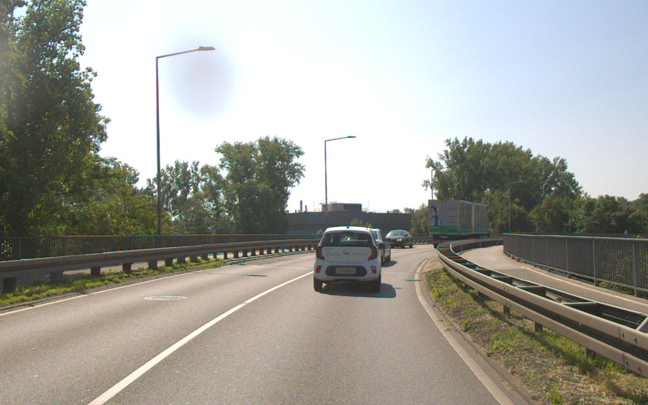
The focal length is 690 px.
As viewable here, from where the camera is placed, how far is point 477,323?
979cm

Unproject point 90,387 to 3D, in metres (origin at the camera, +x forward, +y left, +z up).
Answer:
(6.37, 2.15, -1.62)

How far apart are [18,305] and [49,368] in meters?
5.74

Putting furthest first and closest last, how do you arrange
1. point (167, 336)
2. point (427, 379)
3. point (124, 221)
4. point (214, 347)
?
point (124, 221) → point (167, 336) → point (214, 347) → point (427, 379)

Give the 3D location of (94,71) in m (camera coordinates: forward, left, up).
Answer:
(22.91, 7.51, 4.09)

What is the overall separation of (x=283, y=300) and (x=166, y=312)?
2.79m

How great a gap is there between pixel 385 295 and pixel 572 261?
518cm

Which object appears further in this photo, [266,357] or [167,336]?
[167,336]

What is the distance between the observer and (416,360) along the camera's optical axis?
7.92 m

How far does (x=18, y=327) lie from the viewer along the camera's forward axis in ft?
32.6

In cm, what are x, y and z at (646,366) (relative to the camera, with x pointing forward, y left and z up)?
(489, -229, -111)

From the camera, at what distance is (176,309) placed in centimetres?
1211

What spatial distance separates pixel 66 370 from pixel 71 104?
1589 cm

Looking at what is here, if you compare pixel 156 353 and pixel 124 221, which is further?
pixel 124 221

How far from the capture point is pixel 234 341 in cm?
884

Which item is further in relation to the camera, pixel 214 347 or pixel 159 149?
pixel 159 149

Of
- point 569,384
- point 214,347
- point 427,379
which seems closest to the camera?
point 569,384

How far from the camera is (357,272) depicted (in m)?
15.7

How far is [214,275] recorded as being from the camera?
2018cm

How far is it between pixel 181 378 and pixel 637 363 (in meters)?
4.05

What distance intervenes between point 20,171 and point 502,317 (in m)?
15.5

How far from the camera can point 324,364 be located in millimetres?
7443

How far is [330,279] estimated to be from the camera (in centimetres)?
1589
